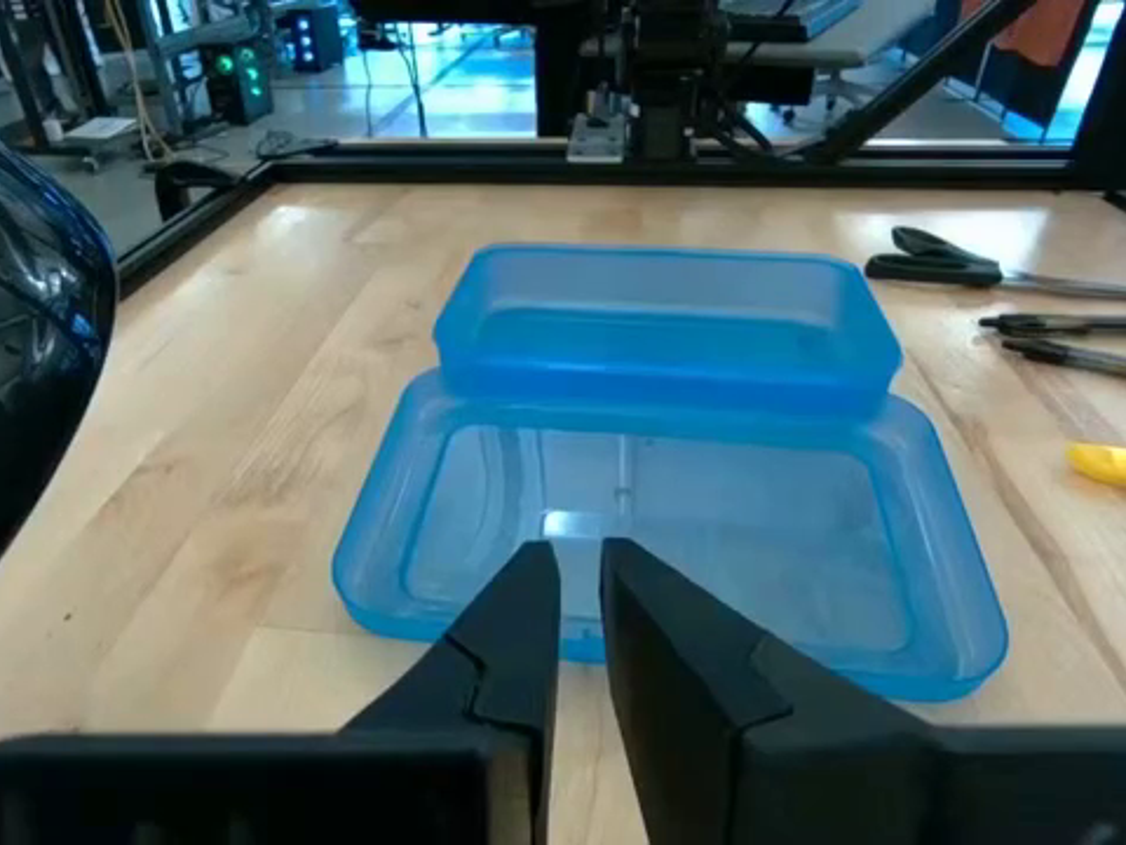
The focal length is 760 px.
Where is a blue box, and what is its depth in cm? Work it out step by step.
Location: (658, 407)
Opposite edges: (390, 422), (956, 488)
Span in the image = √((956 - 390)² + (488 - 422)²) = 570 px
Actual span ≈ 24.1 cm
Depth = focal length × actual span / span in the image = 760 × 24.1 / 570 = 32.1 cm
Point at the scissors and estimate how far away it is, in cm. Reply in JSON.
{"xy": [932, 261], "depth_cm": 49.7}
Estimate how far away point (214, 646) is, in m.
0.263
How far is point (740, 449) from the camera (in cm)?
34.2
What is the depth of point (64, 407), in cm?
10.5
